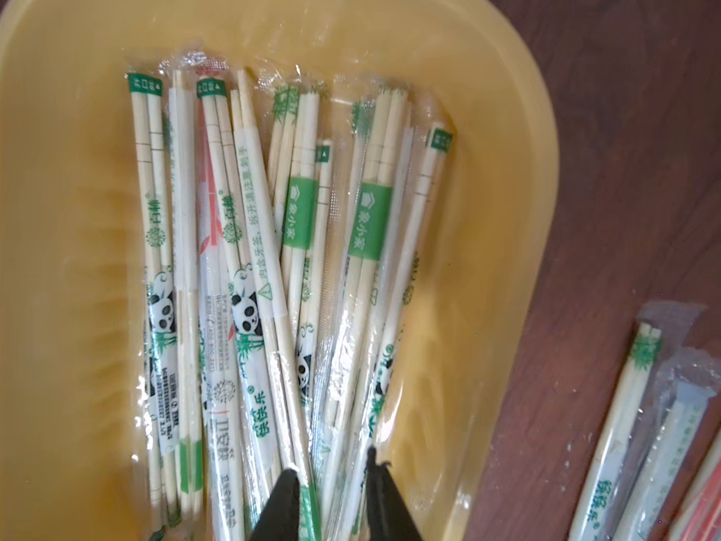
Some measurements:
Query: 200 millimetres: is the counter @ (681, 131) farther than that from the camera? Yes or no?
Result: No.
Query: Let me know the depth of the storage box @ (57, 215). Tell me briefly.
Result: Roughly 137 millimetres.
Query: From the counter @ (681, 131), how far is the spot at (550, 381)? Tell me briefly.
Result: My estimate is 100 millimetres.
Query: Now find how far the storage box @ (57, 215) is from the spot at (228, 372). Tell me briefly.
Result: About 88 millimetres, straight-line.
